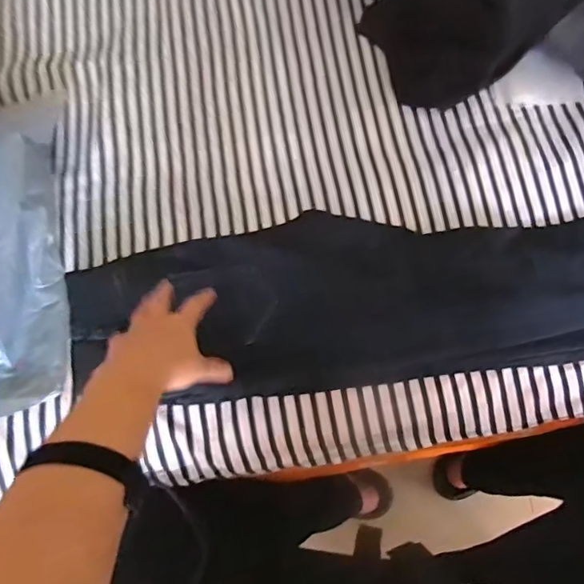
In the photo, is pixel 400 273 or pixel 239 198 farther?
pixel 239 198

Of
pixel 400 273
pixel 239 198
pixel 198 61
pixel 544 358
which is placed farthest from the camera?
pixel 198 61

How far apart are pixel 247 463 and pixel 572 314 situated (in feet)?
1.46

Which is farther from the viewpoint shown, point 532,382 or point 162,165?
point 162,165

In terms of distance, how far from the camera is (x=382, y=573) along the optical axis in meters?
0.52

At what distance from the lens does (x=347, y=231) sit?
66.4cm

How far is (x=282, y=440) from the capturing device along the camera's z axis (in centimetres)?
60.2

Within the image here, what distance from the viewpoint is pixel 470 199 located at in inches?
25.18

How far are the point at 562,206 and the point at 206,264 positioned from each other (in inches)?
19.18

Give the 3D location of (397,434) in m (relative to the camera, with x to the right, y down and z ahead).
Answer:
(0.134, 0.177, 0.587)

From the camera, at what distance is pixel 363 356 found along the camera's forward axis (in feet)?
1.98

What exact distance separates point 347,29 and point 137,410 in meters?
0.65

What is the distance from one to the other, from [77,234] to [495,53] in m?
0.65

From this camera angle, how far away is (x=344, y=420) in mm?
597

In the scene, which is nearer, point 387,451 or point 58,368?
point 387,451

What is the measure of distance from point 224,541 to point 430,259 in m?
0.45

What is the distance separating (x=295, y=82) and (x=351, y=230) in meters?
0.26

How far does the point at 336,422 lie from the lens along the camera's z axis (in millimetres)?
597

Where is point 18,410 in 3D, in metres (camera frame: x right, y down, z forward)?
(-0.327, 0.147, 0.660)

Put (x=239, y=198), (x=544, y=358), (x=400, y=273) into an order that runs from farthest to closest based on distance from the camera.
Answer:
1. (x=239, y=198)
2. (x=400, y=273)
3. (x=544, y=358)

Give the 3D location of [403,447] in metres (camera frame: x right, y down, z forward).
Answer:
(0.143, 0.195, 0.588)

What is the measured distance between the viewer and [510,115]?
2.191 feet

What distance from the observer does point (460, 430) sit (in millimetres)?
571
